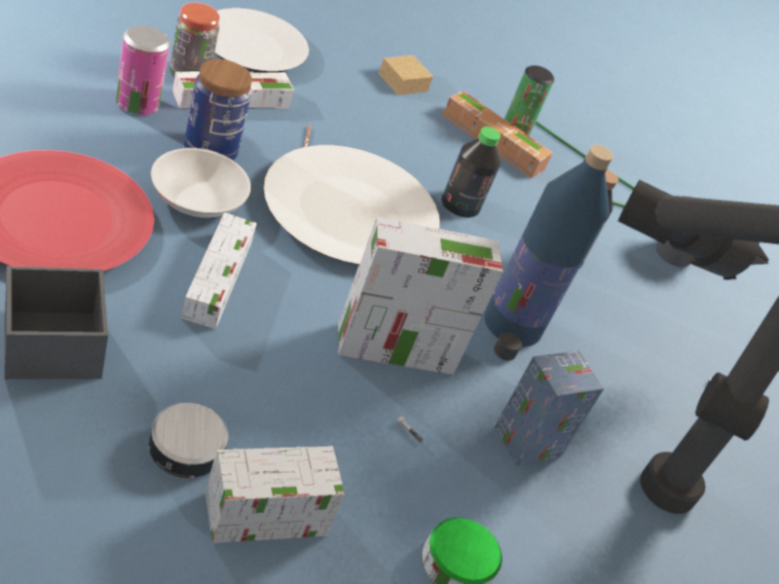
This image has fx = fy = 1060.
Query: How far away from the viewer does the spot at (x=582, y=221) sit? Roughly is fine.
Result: Approximately 1.3 m.
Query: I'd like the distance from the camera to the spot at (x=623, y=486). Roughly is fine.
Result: Approximately 1.3 m.
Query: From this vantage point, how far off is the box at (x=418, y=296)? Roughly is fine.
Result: Approximately 1.3 m.
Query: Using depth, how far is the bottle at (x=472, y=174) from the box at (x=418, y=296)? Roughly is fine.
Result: Approximately 0.4 m.
